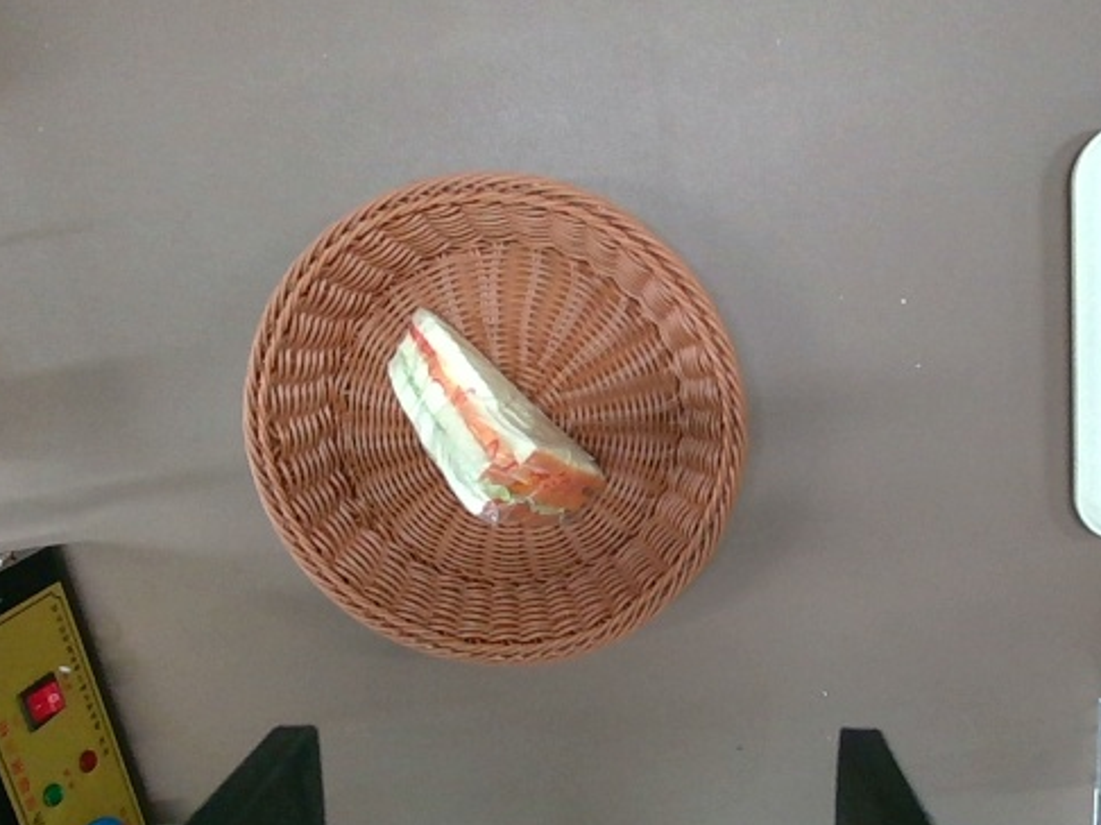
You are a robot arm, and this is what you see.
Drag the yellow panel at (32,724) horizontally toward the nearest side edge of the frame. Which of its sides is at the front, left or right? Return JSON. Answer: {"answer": "left"}
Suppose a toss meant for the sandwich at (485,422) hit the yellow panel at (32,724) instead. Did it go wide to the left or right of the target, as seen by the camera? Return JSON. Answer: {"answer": "left"}
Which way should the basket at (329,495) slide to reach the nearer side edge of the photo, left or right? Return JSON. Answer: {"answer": "left"}
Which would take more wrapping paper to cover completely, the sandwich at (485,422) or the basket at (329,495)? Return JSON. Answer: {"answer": "the basket"}
